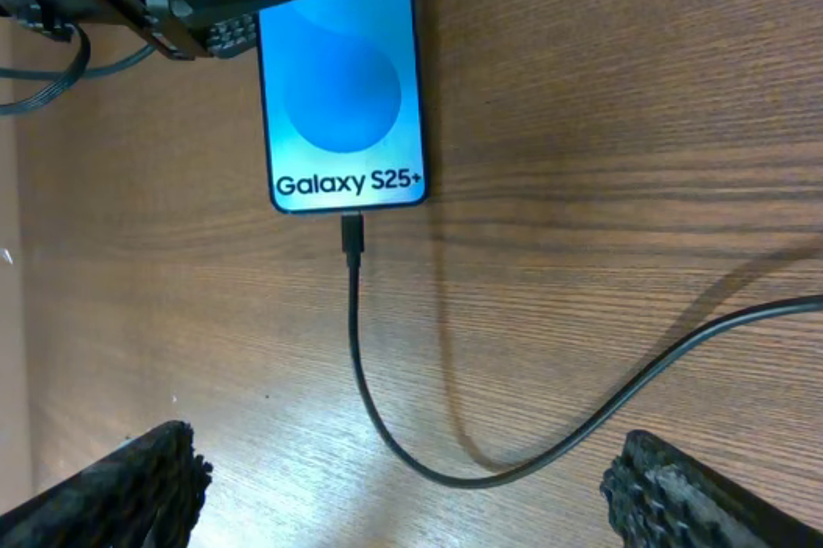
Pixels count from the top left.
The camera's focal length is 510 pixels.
(1) Is the gripper pointing at the phone seen at (347, 160) tightly enough, meaning within 0.8 in?
Solution: No
